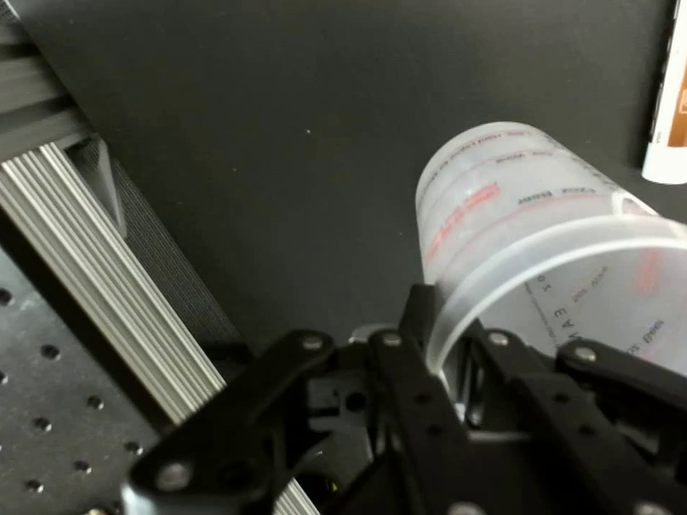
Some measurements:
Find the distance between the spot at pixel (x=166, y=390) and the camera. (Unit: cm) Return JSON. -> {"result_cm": 21.7}
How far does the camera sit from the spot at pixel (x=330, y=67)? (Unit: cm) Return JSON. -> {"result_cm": 22.5}
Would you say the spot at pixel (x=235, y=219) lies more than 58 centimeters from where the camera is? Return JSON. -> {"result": false}
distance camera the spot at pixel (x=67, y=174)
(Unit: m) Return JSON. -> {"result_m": 0.211}
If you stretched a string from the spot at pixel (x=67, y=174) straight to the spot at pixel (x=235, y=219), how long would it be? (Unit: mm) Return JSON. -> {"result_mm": 76}
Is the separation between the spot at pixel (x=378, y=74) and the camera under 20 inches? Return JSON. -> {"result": true}
